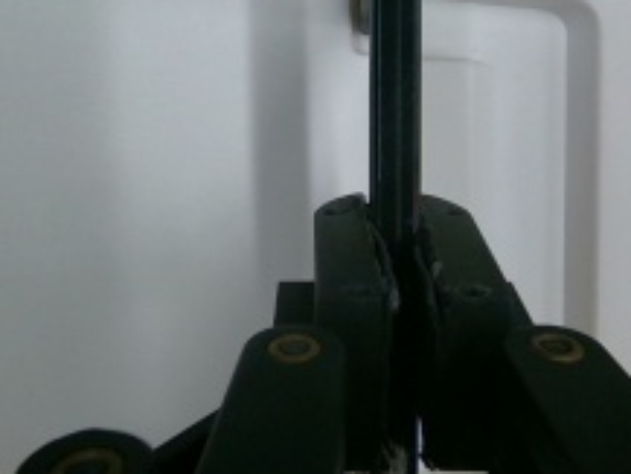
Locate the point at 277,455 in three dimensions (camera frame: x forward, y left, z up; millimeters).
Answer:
(57, 3, -19)

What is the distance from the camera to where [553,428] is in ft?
0.20

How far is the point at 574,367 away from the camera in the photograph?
68mm

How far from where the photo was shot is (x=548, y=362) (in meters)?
0.07

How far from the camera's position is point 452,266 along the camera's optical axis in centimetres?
8.4

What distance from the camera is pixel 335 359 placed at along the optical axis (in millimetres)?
70

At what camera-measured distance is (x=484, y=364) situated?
77mm

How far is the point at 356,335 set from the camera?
0.258 feet

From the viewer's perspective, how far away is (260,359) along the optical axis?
70 mm

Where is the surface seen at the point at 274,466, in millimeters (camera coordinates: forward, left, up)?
(56, 3, -20)

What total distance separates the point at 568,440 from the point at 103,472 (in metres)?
0.04

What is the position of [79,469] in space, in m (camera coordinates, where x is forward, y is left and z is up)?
(0.059, 0.022, -0.021)

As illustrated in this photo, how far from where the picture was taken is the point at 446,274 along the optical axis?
8.2 centimetres
